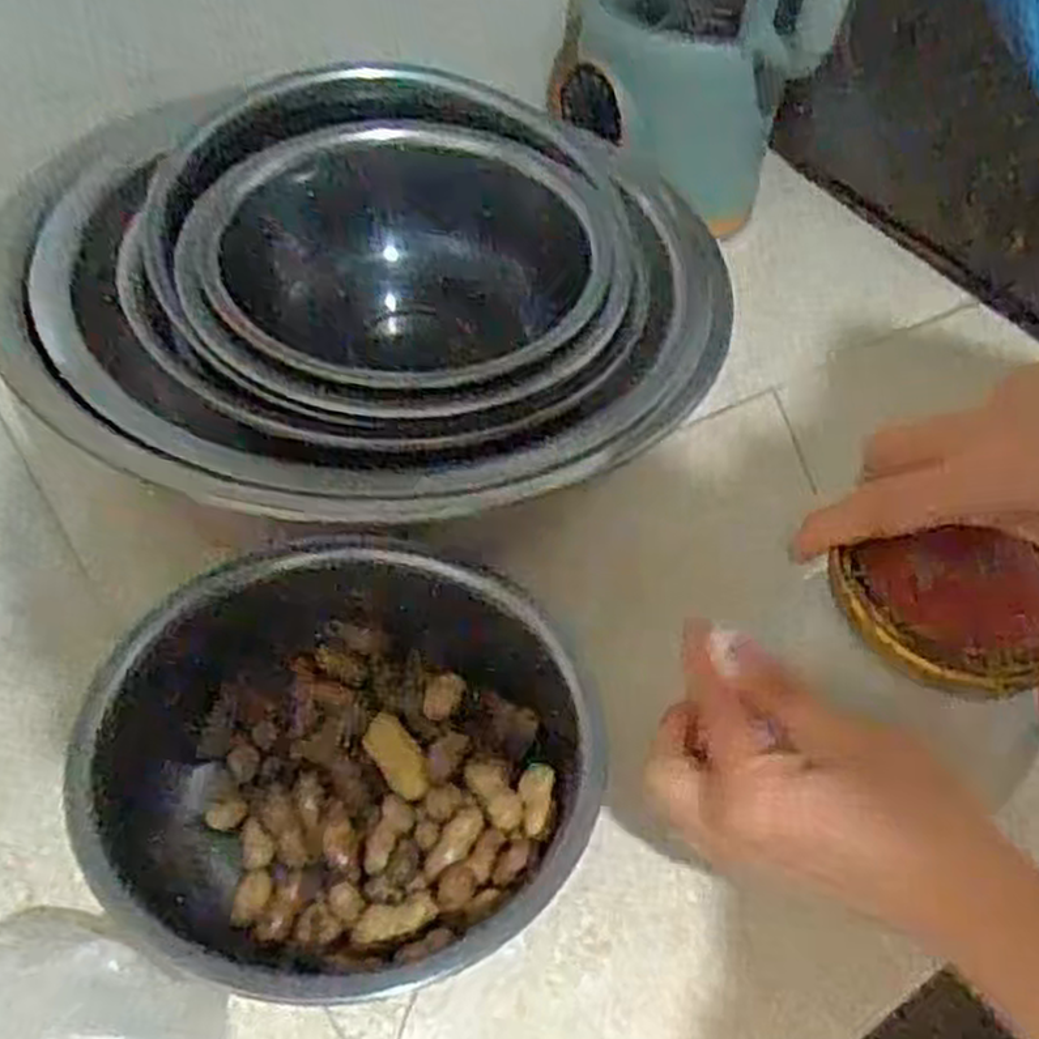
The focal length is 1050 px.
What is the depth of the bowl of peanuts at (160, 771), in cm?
40.4
